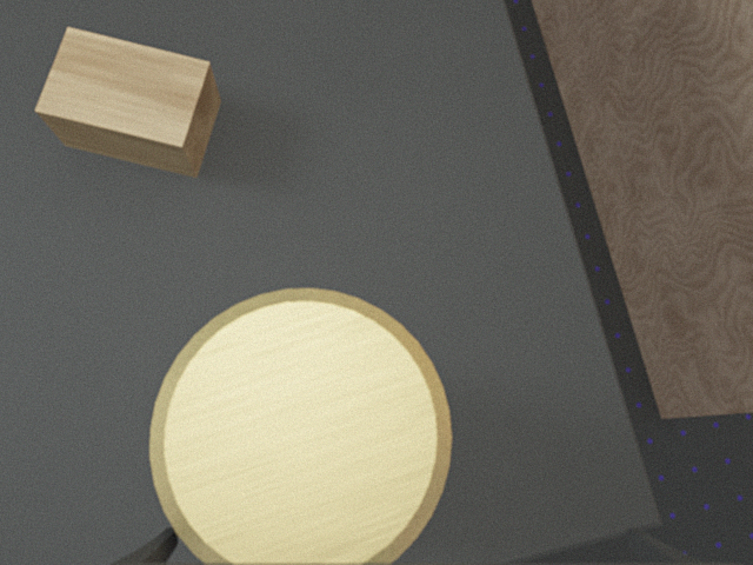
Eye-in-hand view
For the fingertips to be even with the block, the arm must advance 10.3 centimetres.
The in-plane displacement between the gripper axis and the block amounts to 9.8 centimetres left and 12.8 centimetres up.
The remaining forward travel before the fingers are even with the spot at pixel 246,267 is 12.3 centimetres.
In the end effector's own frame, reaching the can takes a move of 2.3 centimetres left, 2.5 centimetres up and 0.9 centimetres back.
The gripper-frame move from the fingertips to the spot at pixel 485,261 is 4.2 centimetres right, 6.9 centimetres up and 13.0 centimetres forward.
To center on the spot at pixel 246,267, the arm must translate left.
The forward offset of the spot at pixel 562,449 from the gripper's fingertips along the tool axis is 11.5 centimetres.
